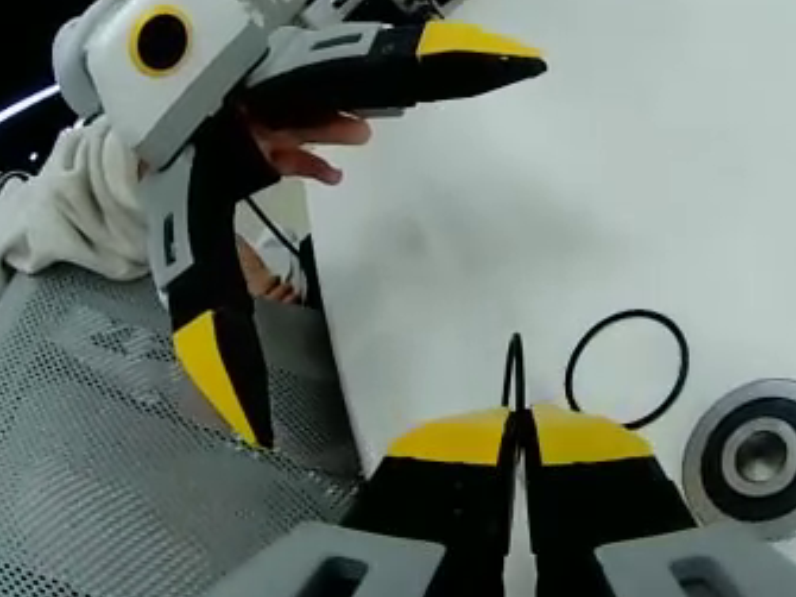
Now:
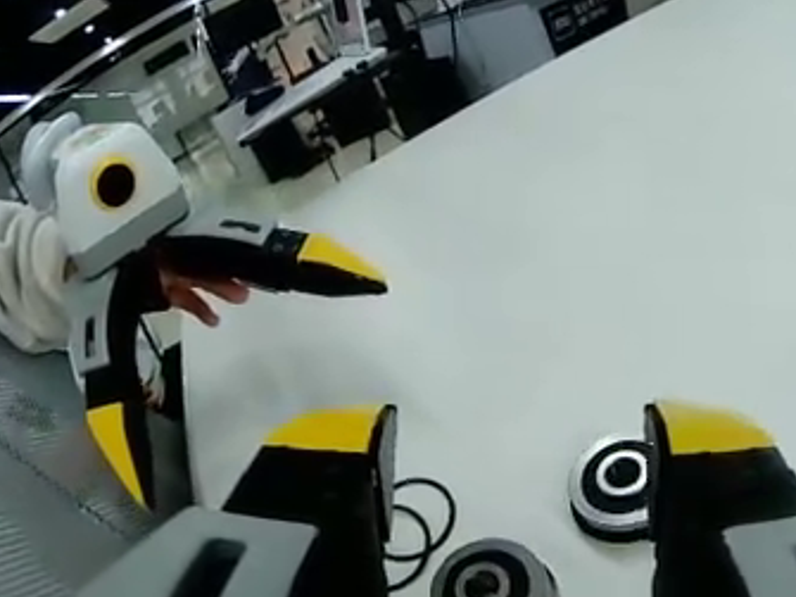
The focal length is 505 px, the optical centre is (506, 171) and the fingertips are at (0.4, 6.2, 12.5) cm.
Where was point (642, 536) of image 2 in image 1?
out of view
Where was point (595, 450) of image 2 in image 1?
out of view
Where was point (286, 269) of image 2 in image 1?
[406, 76]
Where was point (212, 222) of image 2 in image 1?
[300, 49]
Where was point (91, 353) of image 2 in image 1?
[173, 258]
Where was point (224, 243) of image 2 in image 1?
[320, 69]
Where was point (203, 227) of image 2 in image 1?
[290, 59]
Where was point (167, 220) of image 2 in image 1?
[243, 66]
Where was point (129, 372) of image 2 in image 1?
[228, 271]
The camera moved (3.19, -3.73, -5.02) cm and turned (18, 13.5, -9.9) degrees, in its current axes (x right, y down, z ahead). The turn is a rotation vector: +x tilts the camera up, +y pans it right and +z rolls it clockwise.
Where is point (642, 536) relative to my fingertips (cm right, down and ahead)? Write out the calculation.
Same point in image 1: out of view, so can't triangulate
Depth ≈ 13.7 cm
Right of the camera ≈ 4.7 cm
Down from the camera ≈ 12.6 cm
From the fingertips = (right, down, depth) − fingertips = (4.7, 12.6, 13.7) − (0.4, 6.2, 12.5) = (4.3, 6.4, 1.2) cm
Is that point where the fingertips would close? no
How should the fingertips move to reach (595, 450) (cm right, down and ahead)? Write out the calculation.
Same point in image 1: out of view, so can't triangulate
Depth ≈ 16.4 cm
Right of the camera ≈ 3.2 cm
Down from the camera ≈ 10.3 cm
From the fingertips = (right, down, depth) − fingertips = (3.2, 10.3, 16.4) − (0.4, 6.2, 12.5) = (2.8, 4.1, 3.9) cm
Is that point where the fingertips would close? no
